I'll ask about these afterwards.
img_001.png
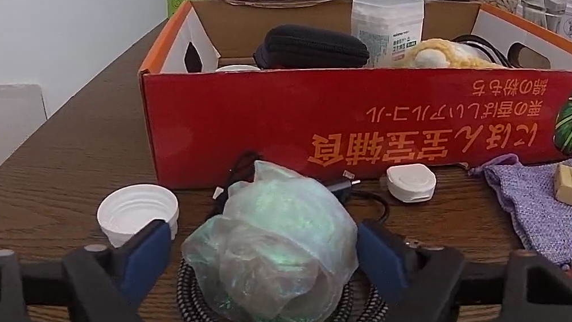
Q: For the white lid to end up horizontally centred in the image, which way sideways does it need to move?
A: right
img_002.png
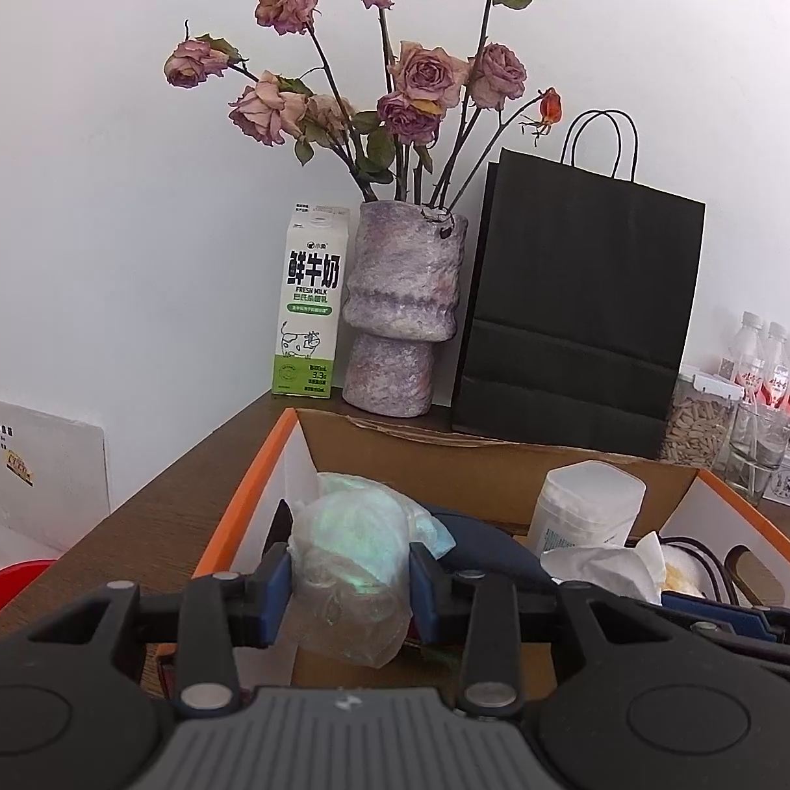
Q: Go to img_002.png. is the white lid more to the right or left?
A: right
